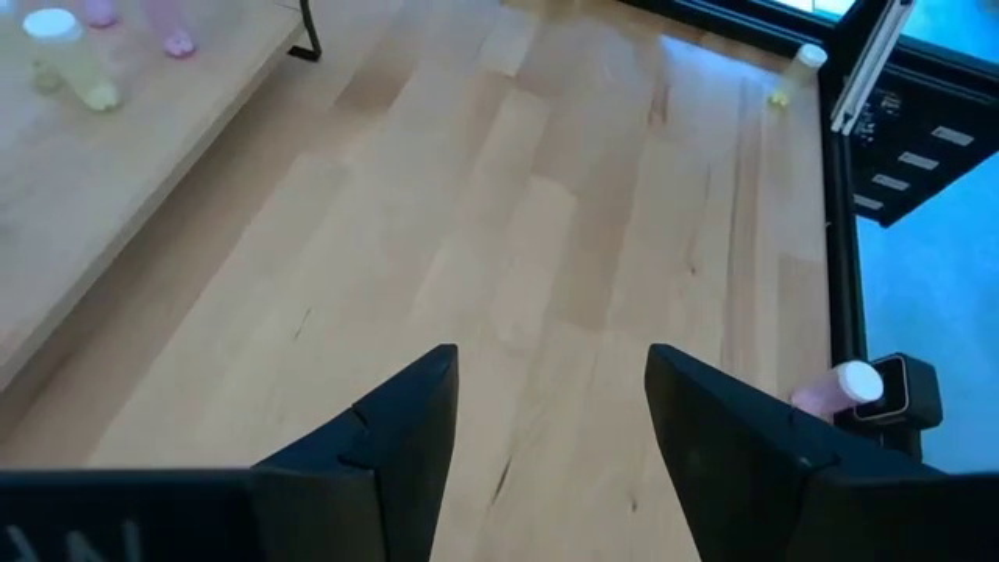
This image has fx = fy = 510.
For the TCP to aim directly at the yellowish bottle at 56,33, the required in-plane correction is 0.283 metres left and 0.096 metres up.
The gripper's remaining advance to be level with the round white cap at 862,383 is 0.192 metres.
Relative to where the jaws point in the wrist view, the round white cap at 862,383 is 0.117 metres down.
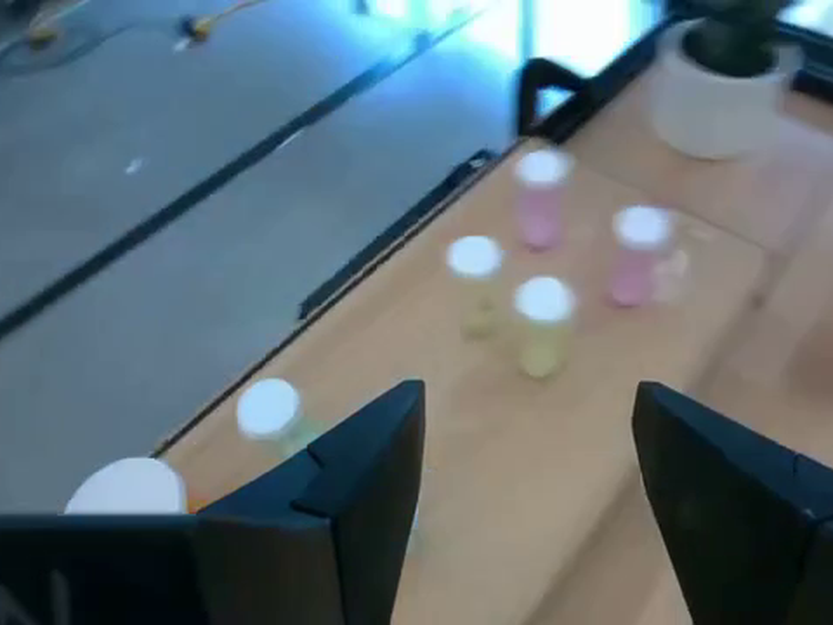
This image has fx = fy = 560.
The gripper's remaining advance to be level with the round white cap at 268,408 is 0.117 metres.
